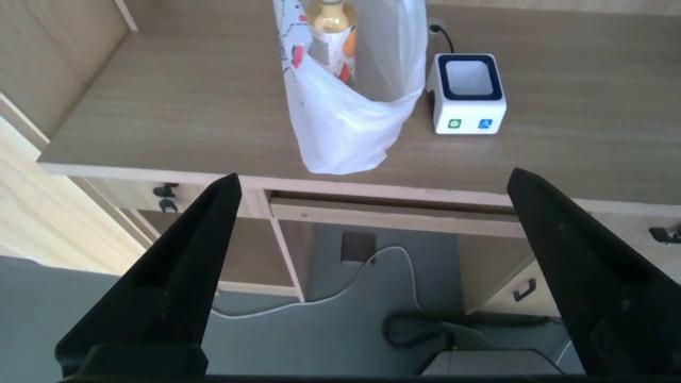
Q1. Where along the depth axis is pixel 277,259, counting from the camera?
[A] 102.3 centimeters
[B] 152.4 centimeters
A1. [A]

Q2. Where along the depth axis is pixel 417,43, counting from the camera?
[A] 84.1 centimeters
[B] 40.9 centimeters
A2. [B]

Q3. Where along the depth axis is pixel 401,262, counting from the camera?
[A] 234.5 centimeters
[B] 112.6 centimeters
A3. [B]

Q4. Where along the depth axis is pixel 269,148, counting from the camera?
[A] 104.1 centimeters
[B] 49.7 centimeters
A4. [B]

Q5. Where along the depth axis is pixel 466,329, counting from the camera?
[A] 47.7 centimeters
[B] 100.9 centimeters
A5. [B]

